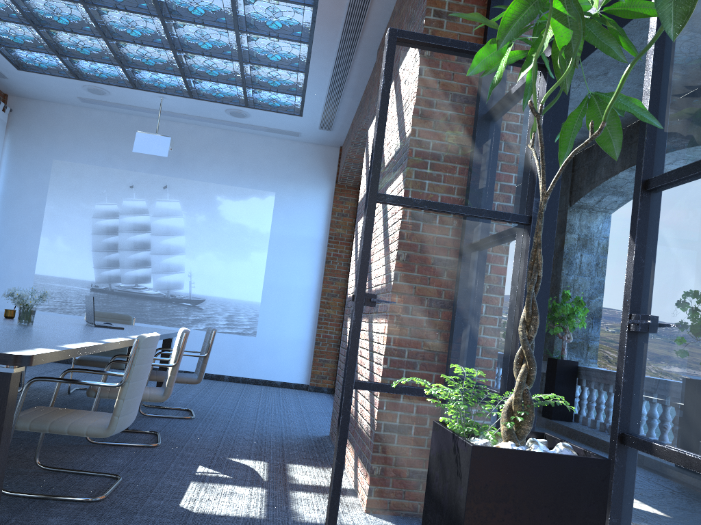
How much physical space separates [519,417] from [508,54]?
3.92 feet

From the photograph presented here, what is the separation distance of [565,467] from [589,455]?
0.40 ft

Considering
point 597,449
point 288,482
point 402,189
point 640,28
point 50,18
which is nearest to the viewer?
point 402,189

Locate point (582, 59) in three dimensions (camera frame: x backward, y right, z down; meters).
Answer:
(-2.79, 1.07, -1.05)

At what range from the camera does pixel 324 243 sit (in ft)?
32.4

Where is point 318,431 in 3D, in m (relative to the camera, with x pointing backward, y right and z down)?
(-6.24, -0.33, 1.49)

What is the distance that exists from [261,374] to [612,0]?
8.13m

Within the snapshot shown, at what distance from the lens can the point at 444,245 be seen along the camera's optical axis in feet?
8.98

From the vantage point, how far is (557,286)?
30.9ft

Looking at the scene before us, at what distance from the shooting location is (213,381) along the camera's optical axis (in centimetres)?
935

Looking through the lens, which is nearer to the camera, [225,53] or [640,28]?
[640,28]

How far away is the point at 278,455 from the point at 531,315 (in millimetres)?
3768

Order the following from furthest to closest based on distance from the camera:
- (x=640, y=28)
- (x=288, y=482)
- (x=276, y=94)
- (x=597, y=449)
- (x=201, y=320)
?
(x=201, y=320) → (x=276, y=94) → (x=597, y=449) → (x=640, y=28) → (x=288, y=482)

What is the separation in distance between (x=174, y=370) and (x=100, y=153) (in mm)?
6099

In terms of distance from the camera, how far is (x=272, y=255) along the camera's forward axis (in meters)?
9.77

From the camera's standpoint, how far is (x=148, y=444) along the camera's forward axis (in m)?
4.63

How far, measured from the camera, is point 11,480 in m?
3.45

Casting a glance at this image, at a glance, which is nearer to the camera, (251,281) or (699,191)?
(699,191)

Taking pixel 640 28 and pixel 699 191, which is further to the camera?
pixel 640 28

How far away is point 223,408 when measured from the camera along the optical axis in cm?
693

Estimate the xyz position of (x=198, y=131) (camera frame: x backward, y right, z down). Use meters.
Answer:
(-9.72, -2.43, -2.49)

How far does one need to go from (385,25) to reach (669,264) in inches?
184

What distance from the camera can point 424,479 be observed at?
2671 mm
